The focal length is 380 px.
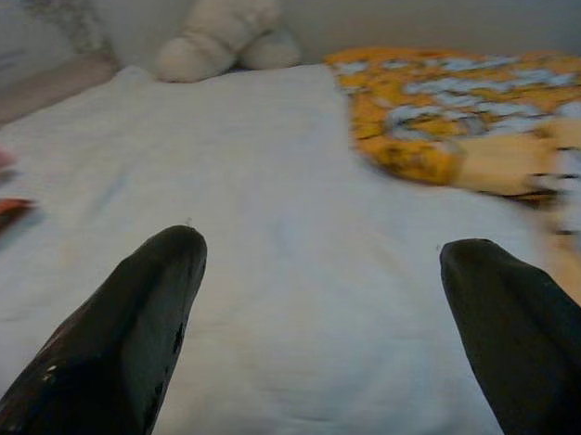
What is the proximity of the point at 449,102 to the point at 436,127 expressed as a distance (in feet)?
0.564

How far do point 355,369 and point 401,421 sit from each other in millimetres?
49

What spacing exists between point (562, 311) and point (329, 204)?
15.66 inches

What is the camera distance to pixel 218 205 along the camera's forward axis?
1.555 ft

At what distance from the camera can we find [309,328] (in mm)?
315

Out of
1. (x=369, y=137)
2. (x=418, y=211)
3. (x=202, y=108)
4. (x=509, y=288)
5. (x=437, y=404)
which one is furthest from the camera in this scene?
(x=202, y=108)

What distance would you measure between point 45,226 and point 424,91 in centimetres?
77.0

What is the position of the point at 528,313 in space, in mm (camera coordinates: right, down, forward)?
(42, 17, 66)

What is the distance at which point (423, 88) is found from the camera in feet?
2.853

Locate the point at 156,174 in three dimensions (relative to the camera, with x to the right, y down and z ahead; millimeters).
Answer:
(-200, -63, 561)

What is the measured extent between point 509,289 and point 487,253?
0.015 m

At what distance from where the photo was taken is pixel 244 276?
36.2cm

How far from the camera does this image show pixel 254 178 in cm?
53.4

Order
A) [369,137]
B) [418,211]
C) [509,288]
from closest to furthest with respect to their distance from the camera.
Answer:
[509,288] → [418,211] → [369,137]

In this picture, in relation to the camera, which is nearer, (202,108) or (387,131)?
(387,131)

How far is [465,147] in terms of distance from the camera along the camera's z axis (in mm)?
491

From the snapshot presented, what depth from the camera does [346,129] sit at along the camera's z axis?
680 mm

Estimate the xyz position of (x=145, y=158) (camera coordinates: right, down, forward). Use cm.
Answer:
(-24.0, -9.7, 62.2)

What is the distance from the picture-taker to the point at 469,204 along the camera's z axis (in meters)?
0.434

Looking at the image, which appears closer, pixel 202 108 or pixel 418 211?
pixel 418 211

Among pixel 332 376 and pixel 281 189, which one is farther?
pixel 281 189

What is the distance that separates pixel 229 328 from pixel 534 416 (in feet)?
0.913

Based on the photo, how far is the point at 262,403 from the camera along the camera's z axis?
11.37 inches
